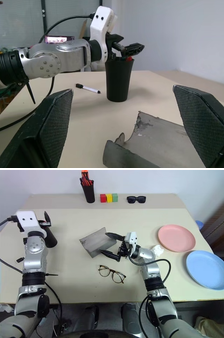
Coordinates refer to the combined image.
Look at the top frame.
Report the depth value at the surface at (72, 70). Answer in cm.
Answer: 28.0
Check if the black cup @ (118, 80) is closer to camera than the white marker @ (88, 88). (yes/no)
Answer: yes
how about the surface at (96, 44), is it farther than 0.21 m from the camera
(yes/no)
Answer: yes
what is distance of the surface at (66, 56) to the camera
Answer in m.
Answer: 0.257
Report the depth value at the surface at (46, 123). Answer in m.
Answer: 0.061
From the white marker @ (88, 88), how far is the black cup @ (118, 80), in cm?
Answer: 14.5
